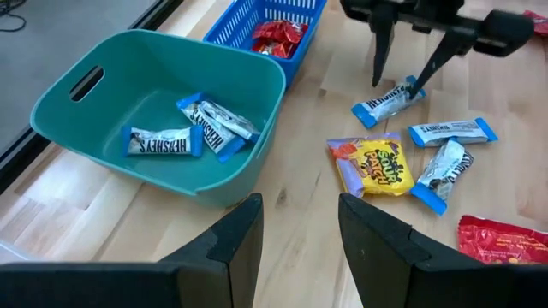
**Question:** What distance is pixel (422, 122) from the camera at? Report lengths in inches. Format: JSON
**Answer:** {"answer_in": 12.4}

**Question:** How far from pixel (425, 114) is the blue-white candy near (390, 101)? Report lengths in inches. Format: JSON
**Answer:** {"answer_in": 1.8}

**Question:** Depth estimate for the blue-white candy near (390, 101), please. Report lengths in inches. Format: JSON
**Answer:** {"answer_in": 12.5}

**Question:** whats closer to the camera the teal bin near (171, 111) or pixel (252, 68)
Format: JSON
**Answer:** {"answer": "pixel (252, 68)"}

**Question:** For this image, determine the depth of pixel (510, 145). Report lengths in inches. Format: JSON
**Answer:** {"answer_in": 11.6}

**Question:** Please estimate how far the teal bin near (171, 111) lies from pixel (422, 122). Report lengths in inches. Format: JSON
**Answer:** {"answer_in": 11.5}

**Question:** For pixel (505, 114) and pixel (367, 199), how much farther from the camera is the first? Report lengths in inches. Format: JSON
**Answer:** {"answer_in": 1.9}

